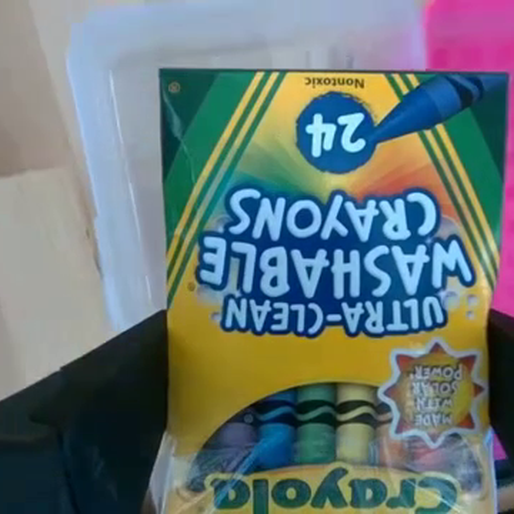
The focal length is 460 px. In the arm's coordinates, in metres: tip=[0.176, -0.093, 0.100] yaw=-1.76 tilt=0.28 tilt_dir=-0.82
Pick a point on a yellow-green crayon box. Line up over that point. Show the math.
Yellow-green crayon box: pixel (329, 257)
Spot straight below the gripper: (317, 336)
Gap right in the picture ≈ -0.003 m
Gap up in the picture ≈ 0.022 m
Picture right, in the arm's axes = (cos(yaw), sin(yaw)) = (cos(-1.76), sin(-1.76)) = (-0.188, -0.982)
Picture up, in the arm's axes = (-sin(yaw), cos(yaw)) = (0.982, -0.188)
Move = gap right × picture right + gap up × picture up = -0.003 × (-0.188, -0.982) + 0.022 × (0.982, -0.188) = (0.022, -0.001) m
Target = tip + move = (0.176, -0.093) + (0.022, -0.001) = (0.198, -0.094) m
Length of the move = √(0.022² + (-0.001)²) = 0.022 m
Lined up already (within 0.02 m)? 0.022 ≥ 0.02, so no
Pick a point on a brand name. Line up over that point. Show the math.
Brand name: pixel (331, 493)
Spot straight below the gripper: (317, 336)
Gap right in the picture ≈ -0.003 m
Gap up in the picture ≈ -0.024 m
Picture right, in the arm's axes = (cos(yaw), sin(yaw)) = (cos(-1.76), sin(-1.76)) = (-0.188, -0.982)
Picture up, in the arm's axes = (-sin(yaw), cos(yaw)) = (0.982, -0.188)
Move = gap right × picture right + gap up × picture up = -0.003 × (-0.188, -0.982) + (-0.024) × (0.982, -0.188) = (-0.023, 0.007) m
Target = tip + move = (0.176, -0.093) + (-0.023, 0.007) = (0.153, -0.086) m
Length of the move = √((-0.023)² + 0.007²) = 0.024 m
Lined up already (within 0.02 m)? 0.024 ≥ 0.02, so no
